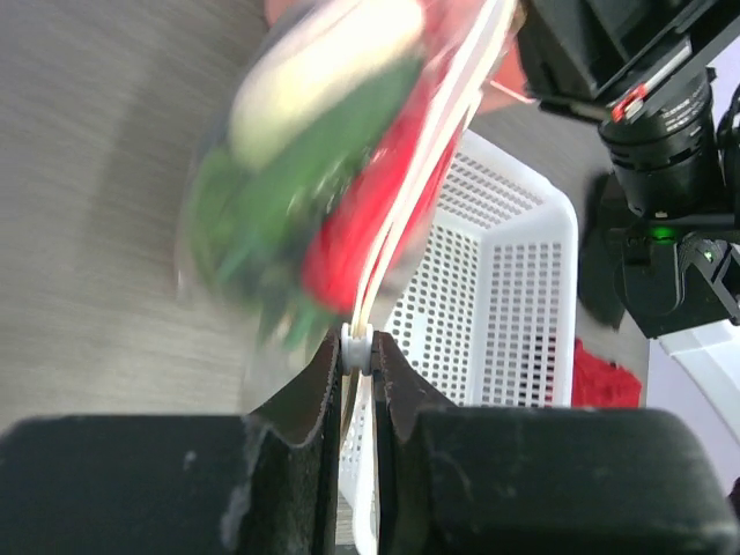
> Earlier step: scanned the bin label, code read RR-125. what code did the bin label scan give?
The bin label scan read RR-125.
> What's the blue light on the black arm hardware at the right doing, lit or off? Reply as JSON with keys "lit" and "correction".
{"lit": true, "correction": "the light is green, not blue"}
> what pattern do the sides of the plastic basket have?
grid of small holes
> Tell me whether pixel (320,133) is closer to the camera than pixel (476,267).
Yes
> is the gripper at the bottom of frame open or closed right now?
It's closed, with the jaw tips pinched together.
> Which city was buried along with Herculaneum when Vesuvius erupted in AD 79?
Pompeii
